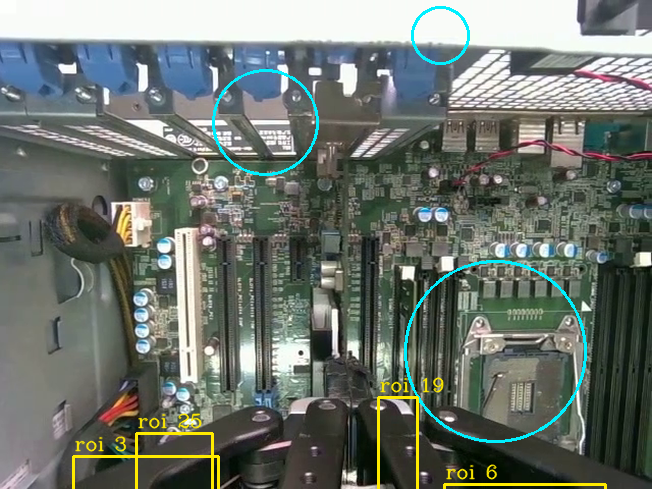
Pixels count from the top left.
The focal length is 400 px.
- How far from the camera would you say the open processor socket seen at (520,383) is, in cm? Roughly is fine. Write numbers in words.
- Twenty-four centimetres
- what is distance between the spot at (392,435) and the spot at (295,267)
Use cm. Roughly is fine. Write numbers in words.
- Fourteen centimetres
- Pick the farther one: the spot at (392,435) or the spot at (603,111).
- The spot at (603,111)
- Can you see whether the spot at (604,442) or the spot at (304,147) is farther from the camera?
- The spot at (604,442)
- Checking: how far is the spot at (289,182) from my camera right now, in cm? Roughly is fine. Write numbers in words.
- Twenty-two centimetres
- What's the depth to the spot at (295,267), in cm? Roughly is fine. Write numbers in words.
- Twenty-three centimetres
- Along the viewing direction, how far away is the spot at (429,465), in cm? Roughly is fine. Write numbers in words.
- Eight centimetres
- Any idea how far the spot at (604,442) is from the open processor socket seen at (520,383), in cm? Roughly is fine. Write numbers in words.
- Seven centimetres
